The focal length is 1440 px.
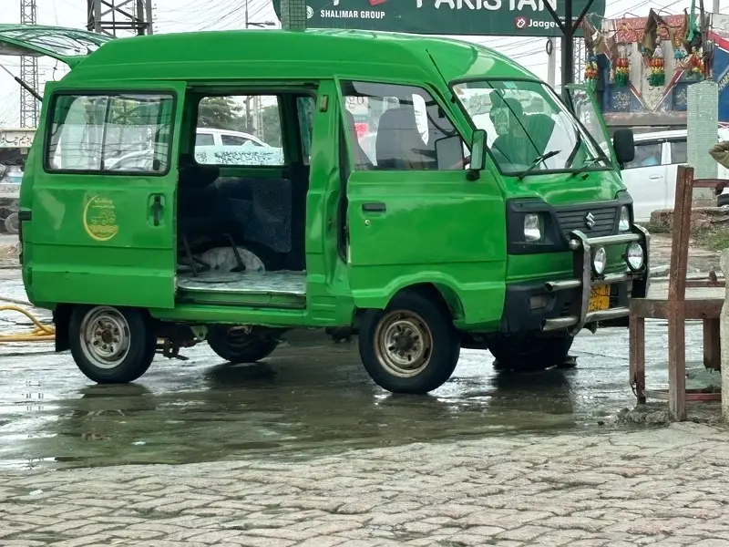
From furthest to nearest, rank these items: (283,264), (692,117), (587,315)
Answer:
(692,117), (283,264), (587,315)

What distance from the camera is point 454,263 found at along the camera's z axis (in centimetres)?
919

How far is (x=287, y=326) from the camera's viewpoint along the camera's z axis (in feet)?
32.2

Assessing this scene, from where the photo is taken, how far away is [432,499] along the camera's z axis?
6191 millimetres

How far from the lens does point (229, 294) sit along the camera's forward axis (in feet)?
33.0

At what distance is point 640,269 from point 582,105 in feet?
5.19

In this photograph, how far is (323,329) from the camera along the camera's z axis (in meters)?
9.86

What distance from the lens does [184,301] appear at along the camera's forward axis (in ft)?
33.4

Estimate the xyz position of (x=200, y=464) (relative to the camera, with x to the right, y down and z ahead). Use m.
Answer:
(-0.81, 0.94, 7.11)

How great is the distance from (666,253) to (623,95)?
17.6 m

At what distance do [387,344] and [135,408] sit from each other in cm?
169

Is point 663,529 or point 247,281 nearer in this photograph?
point 663,529

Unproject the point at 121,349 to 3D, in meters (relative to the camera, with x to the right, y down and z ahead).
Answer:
(-1.77, 0.56, 10.52)

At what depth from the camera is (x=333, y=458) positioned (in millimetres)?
7113

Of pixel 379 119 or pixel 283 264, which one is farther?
pixel 283 264

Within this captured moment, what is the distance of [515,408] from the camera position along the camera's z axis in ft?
29.0

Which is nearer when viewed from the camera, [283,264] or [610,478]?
[610,478]

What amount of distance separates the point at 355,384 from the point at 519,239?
69.8 inches

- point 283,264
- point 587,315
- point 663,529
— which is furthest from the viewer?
point 283,264

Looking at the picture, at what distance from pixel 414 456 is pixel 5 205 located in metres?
28.2

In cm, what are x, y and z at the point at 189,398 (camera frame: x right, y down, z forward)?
(-118, 84, 970)

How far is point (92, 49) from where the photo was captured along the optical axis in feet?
36.2

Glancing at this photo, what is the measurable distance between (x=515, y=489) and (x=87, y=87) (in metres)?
5.35
